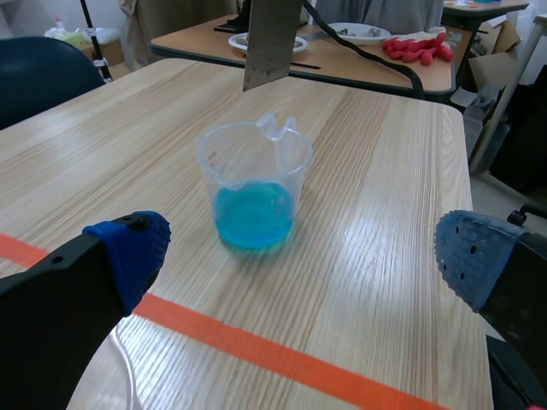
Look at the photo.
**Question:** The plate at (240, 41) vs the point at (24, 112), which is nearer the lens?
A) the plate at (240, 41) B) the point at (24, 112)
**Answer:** B)

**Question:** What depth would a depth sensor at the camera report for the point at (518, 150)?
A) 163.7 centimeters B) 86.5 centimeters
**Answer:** A)

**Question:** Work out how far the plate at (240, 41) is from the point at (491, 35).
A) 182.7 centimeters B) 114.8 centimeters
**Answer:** A)

